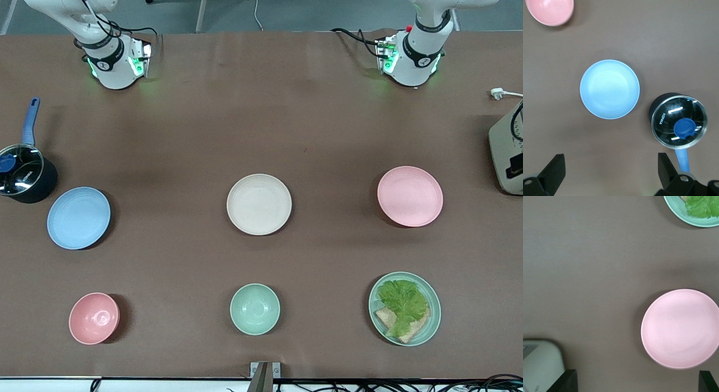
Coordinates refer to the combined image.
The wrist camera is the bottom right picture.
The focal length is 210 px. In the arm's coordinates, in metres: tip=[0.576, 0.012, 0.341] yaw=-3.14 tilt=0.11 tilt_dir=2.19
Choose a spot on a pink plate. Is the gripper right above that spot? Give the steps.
Pink plate: pixel (683, 328)
Going straight down, the gripper lands at: (636, 304)
Gap right in the image ≈ 0.113 m
Gap up in the image ≈ -0.067 m
Image right, in the arm's axes = (cos(yaw), sin(yaw)) = (cos(-3.14), sin(-3.14)) = (-1.000, -0.002)
Image up, in the arm's axes = (-sin(yaw), cos(yaw)) = (0.002, -1.000)
Move = gap right × image right + gap up × image up = 0.113 × (-1.000, -0.002) + (-0.067) × (0.002, -1.000) = (-0.113, 0.067) m
Goal = tip + move = (0.576, 0.012) + (-0.113, 0.067) = (0.463, 0.079) m
Distance to move = √((-0.113)² + 0.067²) = 0.131 m
Lined up (within 0.02 m)? 0.131 ≥ 0.02, so no
